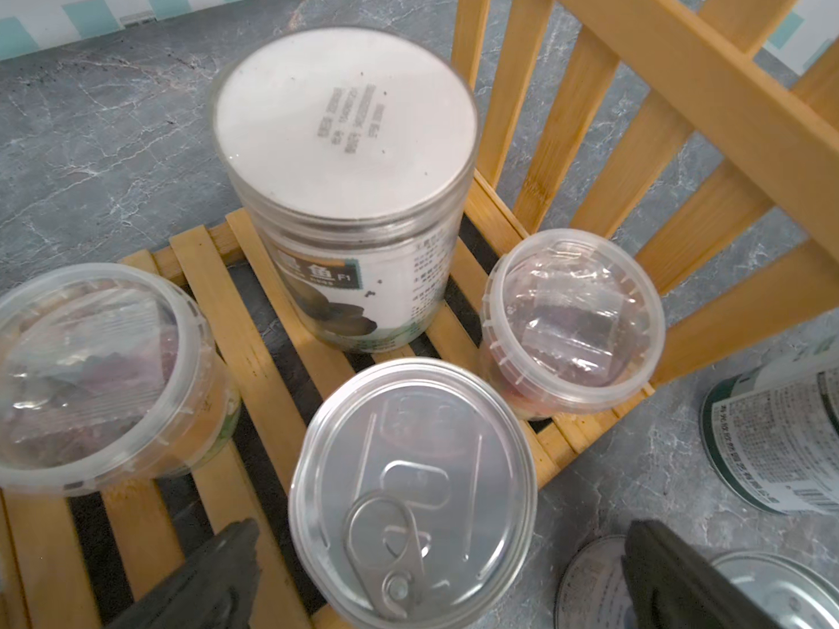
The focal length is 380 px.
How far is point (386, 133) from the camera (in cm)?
12.3
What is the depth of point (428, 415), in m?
0.126
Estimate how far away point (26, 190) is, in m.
0.235
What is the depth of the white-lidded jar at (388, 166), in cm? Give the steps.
Actual span ≈ 8.0 cm
Edge pixels: (260, 233), (478, 121)
Span in pixels = √((478 − 260)² + (233 − 121)²) = 245 px
Depth = focal length × actual span ÷ span in pixels = 380 × 8.0 ÷ 245 = 12.4 cm
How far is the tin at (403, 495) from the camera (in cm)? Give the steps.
Actual span ≈ 7.4 cm
Edge pixels: (295, 471), (533, 525)
Span in pixels = √((533 − 295)² + (525 − 471)²) = 244 px
Depth = focal length × actual span ÷ span in pixels = 380 × 7.4 ÷ 244 = 11.5 cm
